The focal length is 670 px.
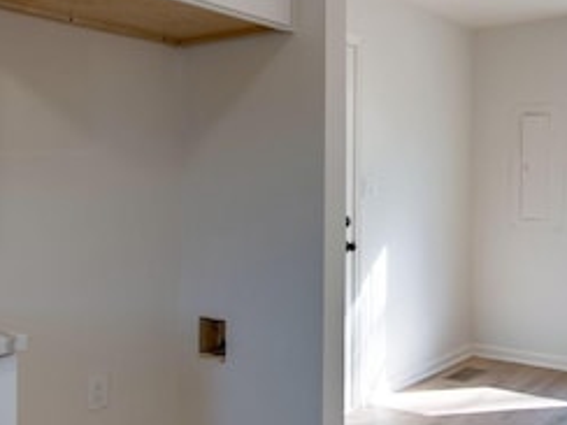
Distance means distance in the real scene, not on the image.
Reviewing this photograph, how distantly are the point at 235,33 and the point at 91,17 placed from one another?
0.51 meters

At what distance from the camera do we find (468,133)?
4.87 m

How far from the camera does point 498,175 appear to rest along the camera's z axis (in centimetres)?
476

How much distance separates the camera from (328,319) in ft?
8.09

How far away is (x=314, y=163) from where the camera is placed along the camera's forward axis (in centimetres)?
242

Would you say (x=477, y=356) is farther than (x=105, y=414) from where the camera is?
Yes

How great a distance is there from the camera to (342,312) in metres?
2.51

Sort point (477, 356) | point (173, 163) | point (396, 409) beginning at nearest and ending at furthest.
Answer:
1. point (173, 163)
2. point (396, 409)
3. point (477, 356)

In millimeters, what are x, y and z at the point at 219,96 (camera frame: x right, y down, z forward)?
(-236, -473, 2743)

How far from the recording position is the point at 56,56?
2517 millimetres

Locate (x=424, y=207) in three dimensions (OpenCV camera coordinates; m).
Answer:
(0.98, -0.03, 4.47)

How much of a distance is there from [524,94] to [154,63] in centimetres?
288

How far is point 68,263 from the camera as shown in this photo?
2615mm

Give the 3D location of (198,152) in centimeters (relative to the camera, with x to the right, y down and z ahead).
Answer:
(-33, -26, 284)

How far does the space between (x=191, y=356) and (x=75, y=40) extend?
1.33 metres

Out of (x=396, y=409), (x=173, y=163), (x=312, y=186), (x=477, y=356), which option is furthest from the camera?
(x=477, y=356)

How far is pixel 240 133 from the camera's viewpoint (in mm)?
2673

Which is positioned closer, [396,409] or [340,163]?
[340,163]

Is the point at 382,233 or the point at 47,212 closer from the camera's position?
the point at 47,212

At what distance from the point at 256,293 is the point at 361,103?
1.67 metres

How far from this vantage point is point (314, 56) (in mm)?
2400

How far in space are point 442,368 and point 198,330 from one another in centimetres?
237

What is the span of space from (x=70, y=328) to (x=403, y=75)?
2.54m
